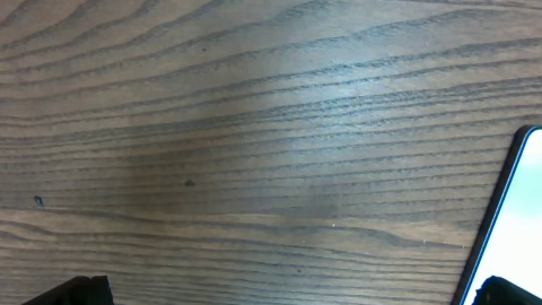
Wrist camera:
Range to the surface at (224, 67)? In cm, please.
19.9cm
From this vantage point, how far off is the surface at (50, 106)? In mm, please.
199mm
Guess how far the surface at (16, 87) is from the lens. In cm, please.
19.8cm
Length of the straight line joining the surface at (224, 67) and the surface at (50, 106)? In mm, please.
96mm
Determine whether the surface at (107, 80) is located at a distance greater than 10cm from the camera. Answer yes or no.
Yes
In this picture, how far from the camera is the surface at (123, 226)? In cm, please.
20.6cm
